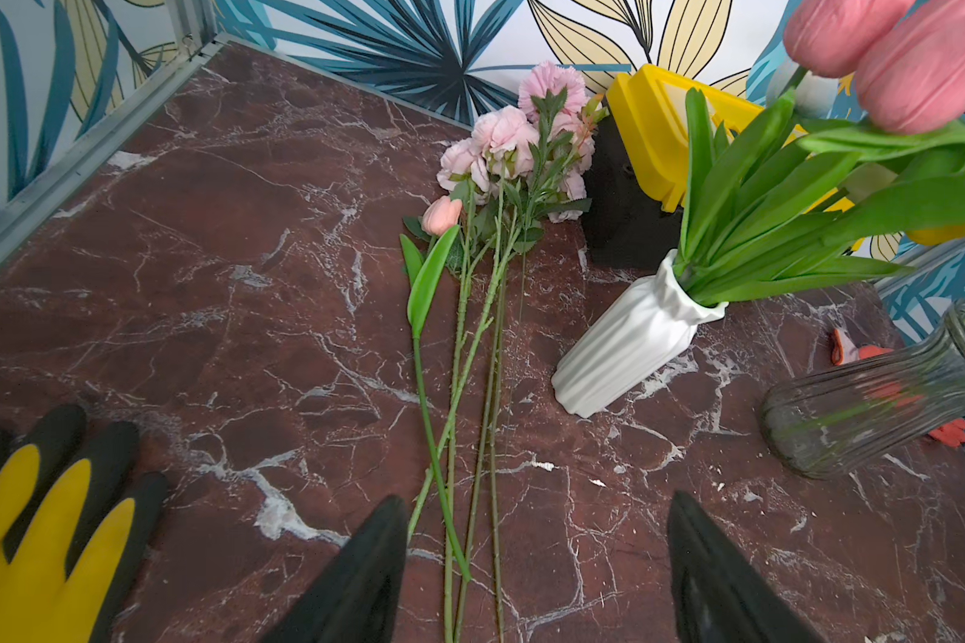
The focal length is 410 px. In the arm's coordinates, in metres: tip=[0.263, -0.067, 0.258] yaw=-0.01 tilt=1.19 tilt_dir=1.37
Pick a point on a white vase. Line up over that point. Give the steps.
White vase: pixel (643, 330)
Spot straight below the gripper: (378, 585)
Offset right in the image ≈ 0.132 m
Offset up in the image ≈ 0.136 m
Image right, in the arm's axes = (cos(yaw), sin(yaw)) = (cos(-0.01), sin(-0.01)) = (1.000, -0.010)
Image up, in the arm's axes = (-sin(yaw), cos(yaw)) = (0.010, 1.000)
Move = offset right × image right + offset up × image up = 0.132 × (1.000, -0.010) + 0.136 × (0.010, 1.000) = (0.133, 0.135) m
Goal = tip + move = (0.263, -0.067) + (0.133, 0.135) = (0.396, 0.068) m
Distance to move = √(0.133² + 0.135²) = 0.190 m
Lined up already (within 0.02 m)? 0.190 ≥ 0.02, so no
